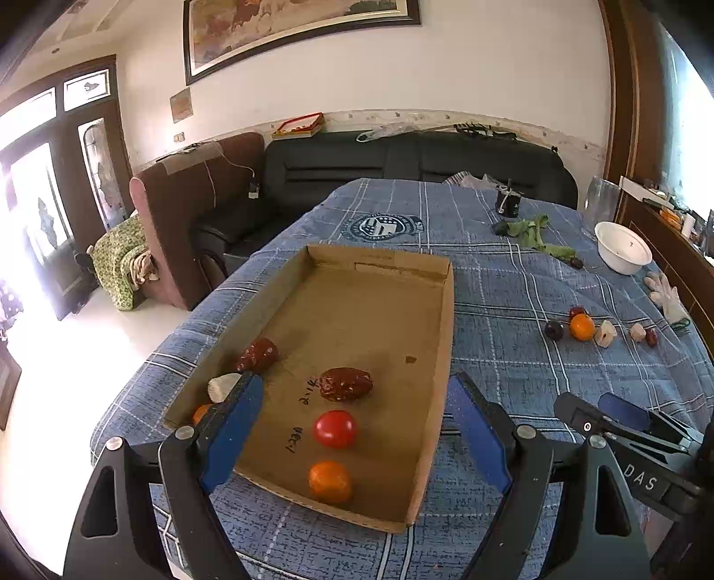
Suppose the picture is shown in a mirror. Does the dark round fruit at 554,329 then appear on the left?
yes
Going straight to the dark red date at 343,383 from the dark round fruit at 554,329, does the wrist move toward the image's left or right side?
left
